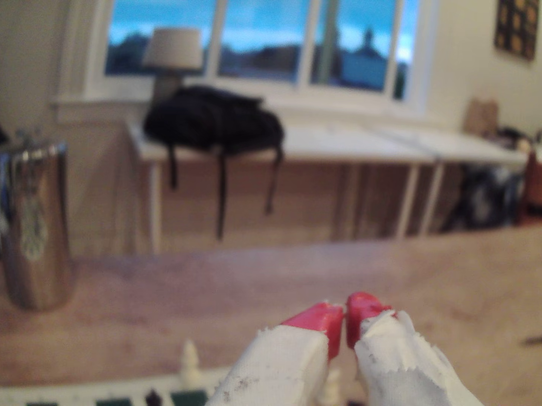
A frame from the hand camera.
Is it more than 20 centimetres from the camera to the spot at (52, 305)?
yes
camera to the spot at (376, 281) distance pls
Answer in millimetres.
519 millimetres from the camera.
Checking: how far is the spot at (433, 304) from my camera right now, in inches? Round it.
19 inches or so.
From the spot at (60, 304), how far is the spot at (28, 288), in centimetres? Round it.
My estimate is 4 centimetres.
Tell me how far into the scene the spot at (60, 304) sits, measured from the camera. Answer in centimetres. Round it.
About 43 centimetres from the camera.
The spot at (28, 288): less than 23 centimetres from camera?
no
